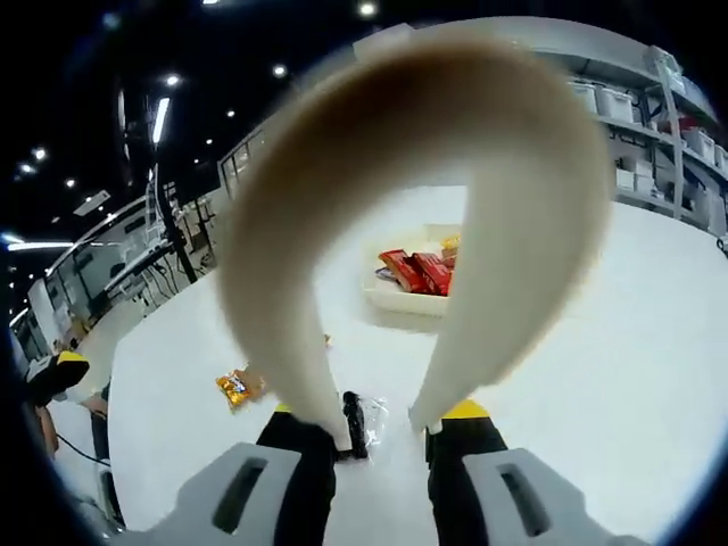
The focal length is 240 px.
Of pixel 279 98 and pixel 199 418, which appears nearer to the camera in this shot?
pixel 199 418

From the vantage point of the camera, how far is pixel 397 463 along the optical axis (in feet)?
0.37

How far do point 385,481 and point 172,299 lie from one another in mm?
609

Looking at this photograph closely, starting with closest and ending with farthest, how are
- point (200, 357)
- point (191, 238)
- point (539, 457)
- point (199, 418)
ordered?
point (539, 457) → point (199, 418) → point (200, 357) → point (191, 238)

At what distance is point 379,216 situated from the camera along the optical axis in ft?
2.08

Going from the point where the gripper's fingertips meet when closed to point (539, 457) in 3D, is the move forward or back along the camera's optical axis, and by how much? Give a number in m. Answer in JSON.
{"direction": "back", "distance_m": 0.039}

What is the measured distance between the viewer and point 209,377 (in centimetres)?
19.8

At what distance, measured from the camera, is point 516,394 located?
5.30 inches

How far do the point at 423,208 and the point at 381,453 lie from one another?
0.62m

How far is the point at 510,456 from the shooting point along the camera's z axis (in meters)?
0.04

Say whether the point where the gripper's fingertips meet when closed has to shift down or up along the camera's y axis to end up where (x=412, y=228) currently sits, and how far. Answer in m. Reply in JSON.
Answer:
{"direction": "up", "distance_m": 0.174}

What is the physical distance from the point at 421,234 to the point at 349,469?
0.33m

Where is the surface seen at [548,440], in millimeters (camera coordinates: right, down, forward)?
(106, 97, 96)

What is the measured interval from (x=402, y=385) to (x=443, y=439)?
0.377ft

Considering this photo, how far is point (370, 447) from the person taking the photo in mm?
126

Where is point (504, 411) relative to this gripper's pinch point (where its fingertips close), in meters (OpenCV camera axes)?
(0.073, 0.028, -0.001)

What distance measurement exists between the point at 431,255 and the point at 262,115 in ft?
15.57

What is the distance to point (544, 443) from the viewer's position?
3.77 inches

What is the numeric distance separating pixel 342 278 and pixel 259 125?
4851mm

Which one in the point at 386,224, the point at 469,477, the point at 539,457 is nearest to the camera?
the point at 469,477

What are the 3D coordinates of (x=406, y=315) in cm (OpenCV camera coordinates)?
(2.9, 3.1, 24.0)

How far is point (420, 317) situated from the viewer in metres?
0.23

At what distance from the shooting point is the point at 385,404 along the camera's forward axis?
0.508ft

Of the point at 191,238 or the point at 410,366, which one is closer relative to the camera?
the point at 410,366

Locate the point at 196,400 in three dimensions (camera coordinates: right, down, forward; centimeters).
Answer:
(-18.2, 11.7, 16.8)

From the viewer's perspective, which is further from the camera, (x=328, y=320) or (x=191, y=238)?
(x=191, y=238)

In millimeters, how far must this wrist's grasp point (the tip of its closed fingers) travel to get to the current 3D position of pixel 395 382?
47
